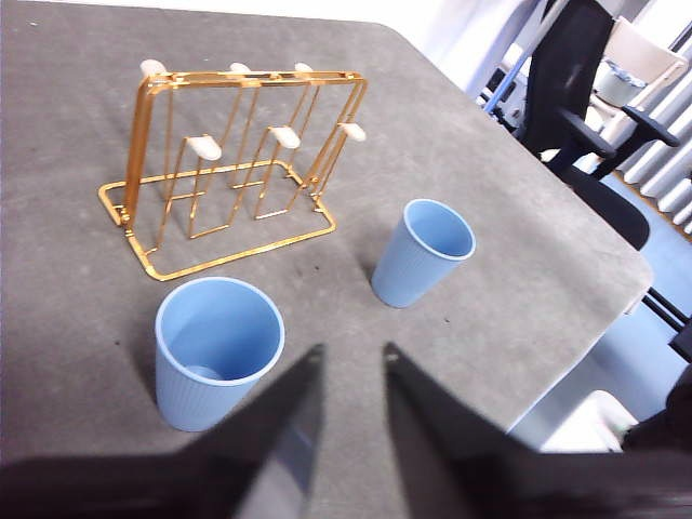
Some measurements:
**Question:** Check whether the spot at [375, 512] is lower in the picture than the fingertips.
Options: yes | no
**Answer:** yes

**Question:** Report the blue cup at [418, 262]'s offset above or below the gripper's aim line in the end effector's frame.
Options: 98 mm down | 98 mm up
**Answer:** 98 mm down

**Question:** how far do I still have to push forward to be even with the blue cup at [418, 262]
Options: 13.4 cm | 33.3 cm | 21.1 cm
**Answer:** 33.3 cm

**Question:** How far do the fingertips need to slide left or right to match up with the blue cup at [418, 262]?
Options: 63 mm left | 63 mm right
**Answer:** 63 mm right

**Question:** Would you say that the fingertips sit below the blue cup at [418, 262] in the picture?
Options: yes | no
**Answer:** yes

